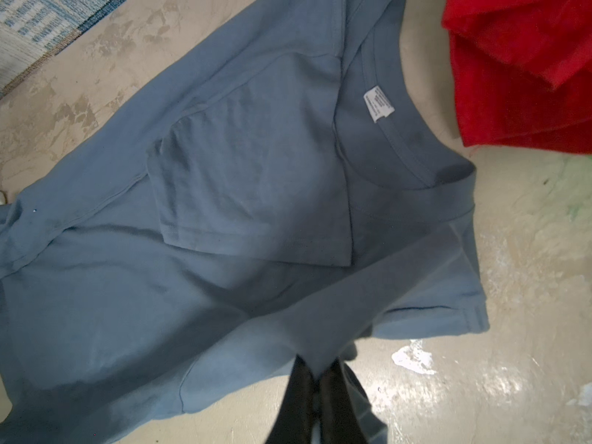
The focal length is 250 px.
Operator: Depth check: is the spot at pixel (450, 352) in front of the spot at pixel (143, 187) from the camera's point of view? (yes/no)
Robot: Yes.
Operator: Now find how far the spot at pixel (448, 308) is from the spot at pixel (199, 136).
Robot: About 28.1 cm.
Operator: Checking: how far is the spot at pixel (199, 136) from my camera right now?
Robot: About 27.9 cm.
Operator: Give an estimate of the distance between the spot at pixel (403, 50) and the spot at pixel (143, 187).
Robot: About 30.9 cm.
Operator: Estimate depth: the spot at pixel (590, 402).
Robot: About 15.7 cm.
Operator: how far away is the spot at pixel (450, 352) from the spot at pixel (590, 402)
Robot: About 8.9 cm.
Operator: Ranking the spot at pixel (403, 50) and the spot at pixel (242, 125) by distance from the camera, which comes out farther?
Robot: The spot at pixel (242, 125).
